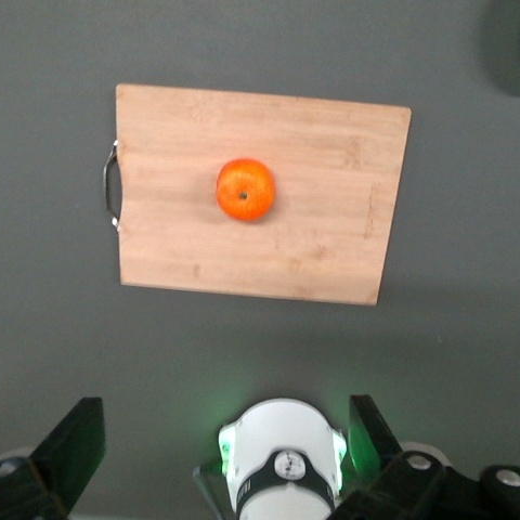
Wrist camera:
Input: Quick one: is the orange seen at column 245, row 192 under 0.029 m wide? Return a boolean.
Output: false
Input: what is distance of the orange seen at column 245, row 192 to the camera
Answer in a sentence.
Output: From the viewpoint of this photo, the orange seen at column 245, row 192 is 17 in away.
